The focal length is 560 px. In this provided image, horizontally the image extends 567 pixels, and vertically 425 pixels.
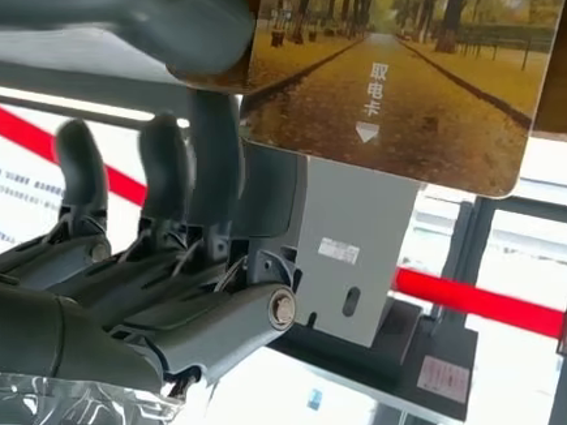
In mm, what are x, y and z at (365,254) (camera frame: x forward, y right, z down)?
(967, 136, 70)

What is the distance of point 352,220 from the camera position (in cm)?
98.5

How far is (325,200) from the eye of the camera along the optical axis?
39.51 inches

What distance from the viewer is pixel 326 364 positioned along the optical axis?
91.0 cm

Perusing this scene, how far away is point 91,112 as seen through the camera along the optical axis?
3.438 metres

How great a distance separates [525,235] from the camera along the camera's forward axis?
12.071 feet

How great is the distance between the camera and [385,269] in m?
0.956

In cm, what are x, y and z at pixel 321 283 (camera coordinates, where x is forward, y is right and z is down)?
(96.7, 6.1, 11.9)

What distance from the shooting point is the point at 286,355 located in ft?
3.017

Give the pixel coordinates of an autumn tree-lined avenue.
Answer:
[409,48]

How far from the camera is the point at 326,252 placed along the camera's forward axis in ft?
3.209
